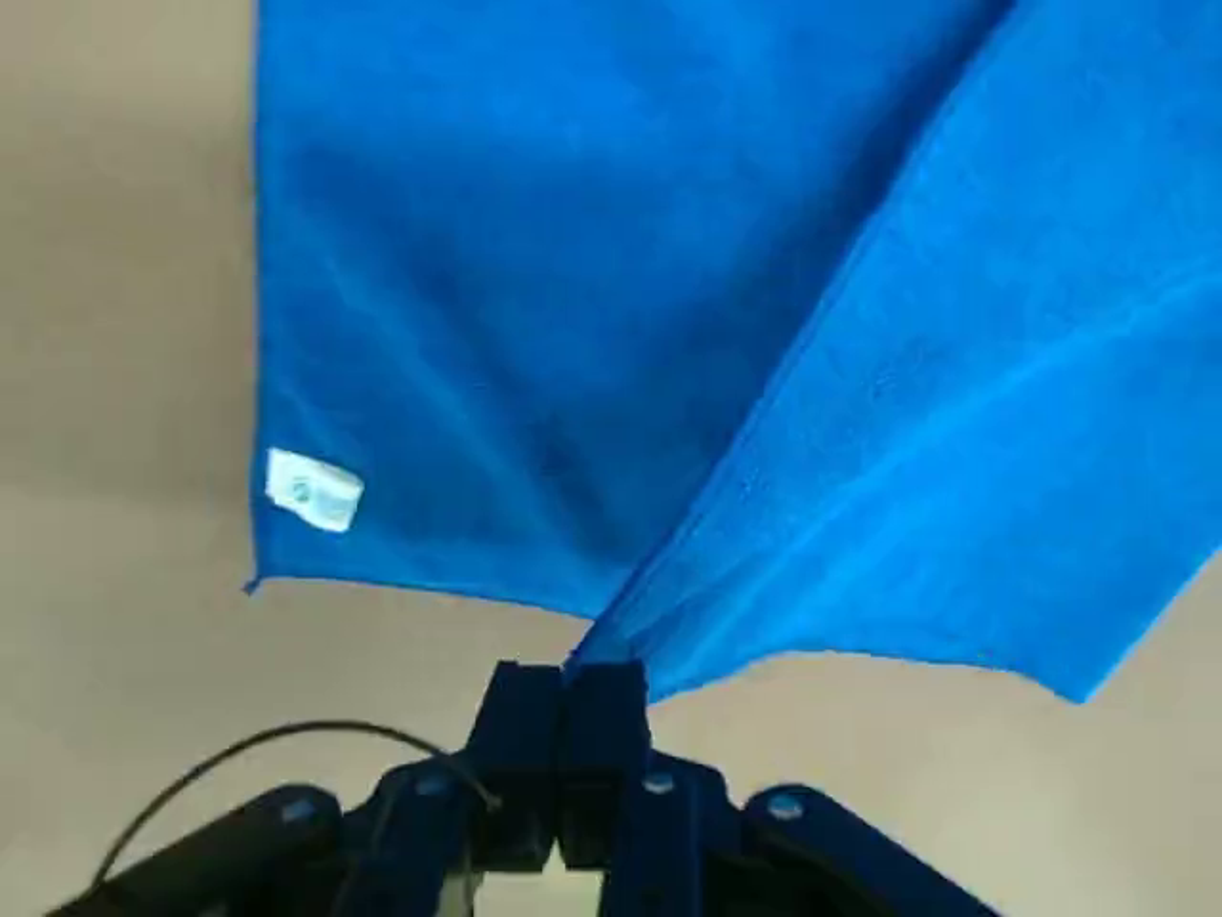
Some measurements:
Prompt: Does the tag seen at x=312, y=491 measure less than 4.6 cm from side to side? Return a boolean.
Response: true

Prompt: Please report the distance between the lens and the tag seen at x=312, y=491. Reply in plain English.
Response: It's 26.3 cm away.

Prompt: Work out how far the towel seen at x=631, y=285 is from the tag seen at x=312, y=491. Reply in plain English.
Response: approx 13.4 cm

